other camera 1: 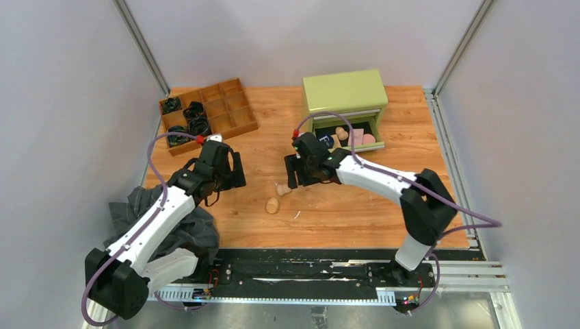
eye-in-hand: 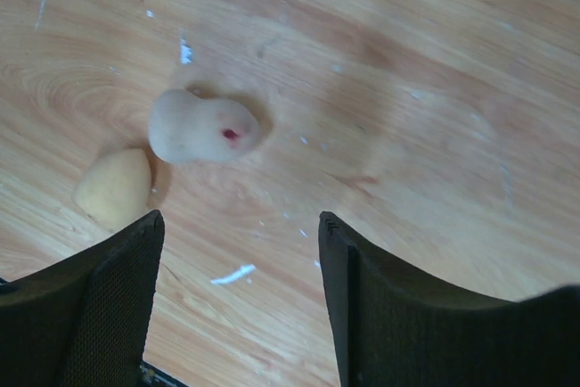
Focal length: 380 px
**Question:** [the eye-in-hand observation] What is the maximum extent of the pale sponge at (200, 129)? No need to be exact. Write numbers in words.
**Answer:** Five centimetres.

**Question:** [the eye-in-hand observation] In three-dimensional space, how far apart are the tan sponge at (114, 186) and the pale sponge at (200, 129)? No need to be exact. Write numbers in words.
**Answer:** Six centimetres.

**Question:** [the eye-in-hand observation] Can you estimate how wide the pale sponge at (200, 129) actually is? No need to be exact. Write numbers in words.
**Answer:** Three centimetres.

